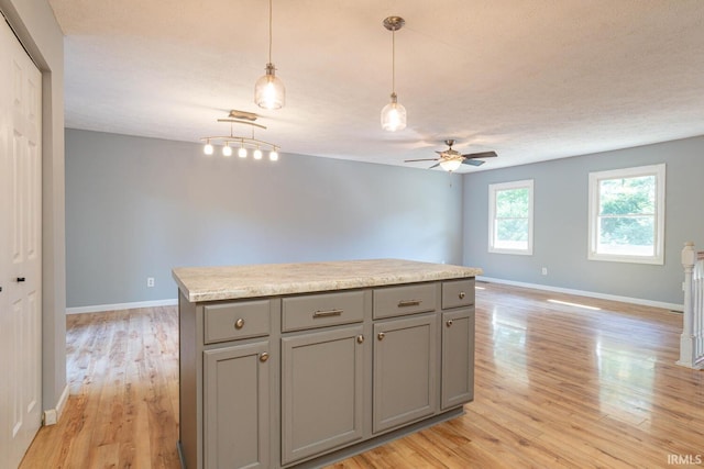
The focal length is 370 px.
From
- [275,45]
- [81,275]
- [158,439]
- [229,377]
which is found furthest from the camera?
[81,275]

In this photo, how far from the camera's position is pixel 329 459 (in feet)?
6.07

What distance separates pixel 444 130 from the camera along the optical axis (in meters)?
4.78

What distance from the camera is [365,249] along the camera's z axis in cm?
734

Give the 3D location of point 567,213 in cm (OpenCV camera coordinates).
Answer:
(381, -37, 660)

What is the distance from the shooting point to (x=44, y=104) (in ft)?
7.19

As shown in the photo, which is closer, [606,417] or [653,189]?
[606,417]

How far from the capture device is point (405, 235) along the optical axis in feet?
25.8

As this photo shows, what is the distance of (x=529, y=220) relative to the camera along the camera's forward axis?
724 centimetres

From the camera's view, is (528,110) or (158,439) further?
(528,110)

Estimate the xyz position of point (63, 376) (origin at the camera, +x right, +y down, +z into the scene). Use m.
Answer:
(-1.92, 0.94, 2.48)

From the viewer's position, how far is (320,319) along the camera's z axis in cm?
174

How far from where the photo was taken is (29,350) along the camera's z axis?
77.4 inches

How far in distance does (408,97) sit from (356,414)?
9.30 feet

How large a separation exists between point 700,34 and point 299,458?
3.45 m

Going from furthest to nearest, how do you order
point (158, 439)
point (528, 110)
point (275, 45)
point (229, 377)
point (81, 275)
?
point (81, 275)
point (528, 110)
point (275, 45)
point (158, 439)
point (229, 377)

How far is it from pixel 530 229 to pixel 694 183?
98.9 inches

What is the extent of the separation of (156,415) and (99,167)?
3.99 m

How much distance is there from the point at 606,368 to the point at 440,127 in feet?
10.1

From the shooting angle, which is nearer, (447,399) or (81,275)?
(447,399)

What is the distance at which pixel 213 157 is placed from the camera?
18.9ft

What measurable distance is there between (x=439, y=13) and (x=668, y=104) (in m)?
3.08

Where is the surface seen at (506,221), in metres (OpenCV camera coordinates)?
(3.22, -0.28, 7.77)
